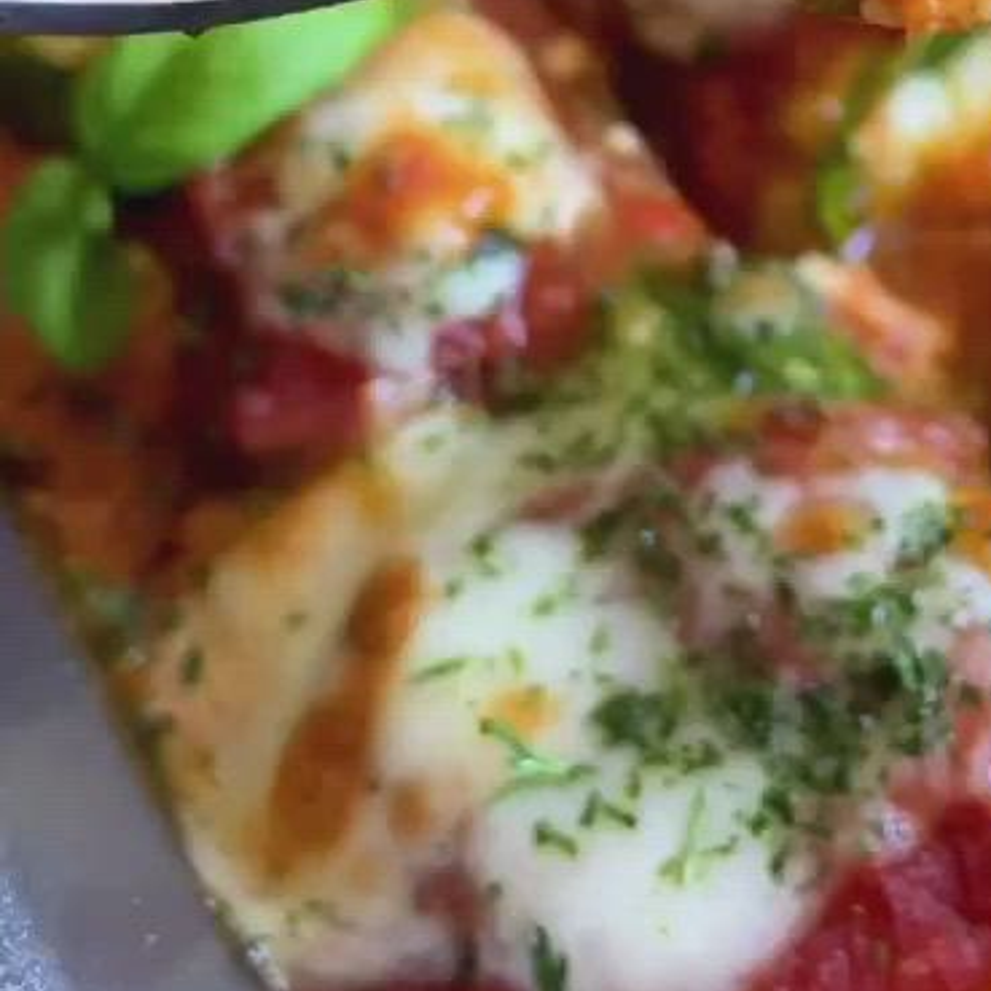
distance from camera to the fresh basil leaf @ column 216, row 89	289 mm
